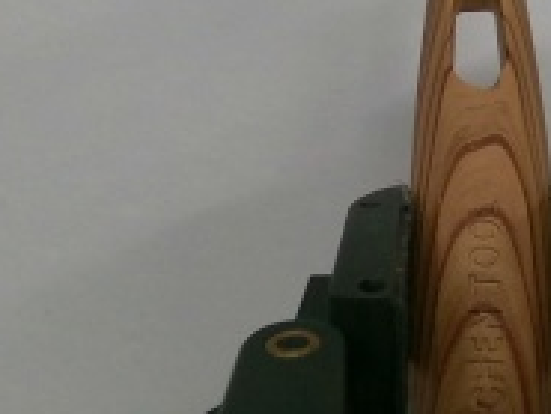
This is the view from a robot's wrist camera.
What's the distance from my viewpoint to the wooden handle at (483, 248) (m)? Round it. 0.09 m.
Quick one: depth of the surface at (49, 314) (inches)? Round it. 5 in.
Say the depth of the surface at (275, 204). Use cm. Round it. 14 cm.
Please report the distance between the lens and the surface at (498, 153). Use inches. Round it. 4 in.
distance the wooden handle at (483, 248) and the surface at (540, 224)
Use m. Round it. 0.01 m.
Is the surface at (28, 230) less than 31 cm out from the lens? Yes.
